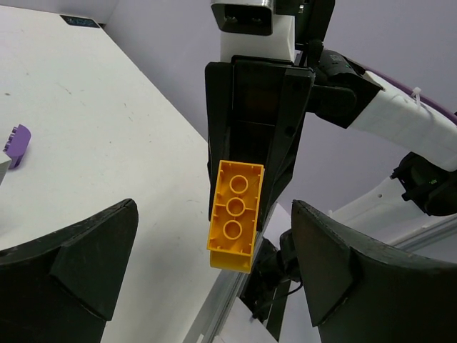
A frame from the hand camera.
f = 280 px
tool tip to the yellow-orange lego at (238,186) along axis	0.040 meters
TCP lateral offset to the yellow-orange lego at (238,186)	right 0.016 meters
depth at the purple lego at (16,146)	0.386 meters
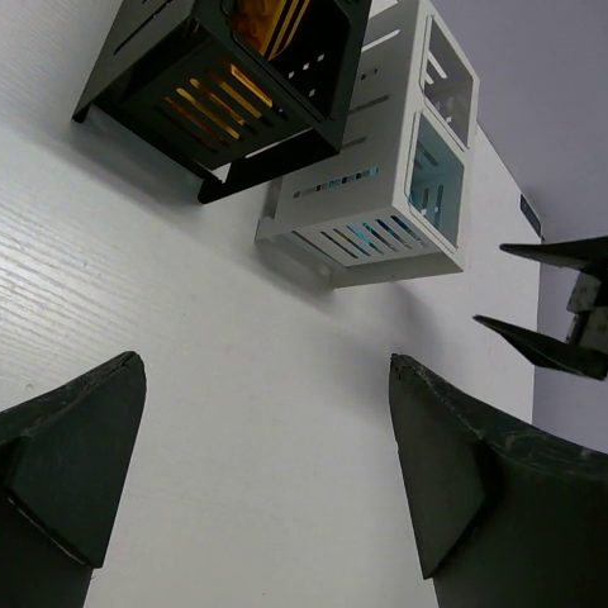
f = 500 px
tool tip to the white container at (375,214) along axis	0.179 meters
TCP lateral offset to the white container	right 0.066 meters
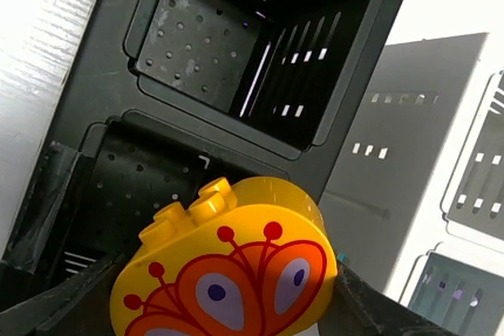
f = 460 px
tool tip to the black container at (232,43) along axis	0.167 meters
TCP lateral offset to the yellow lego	right 0.003 meters
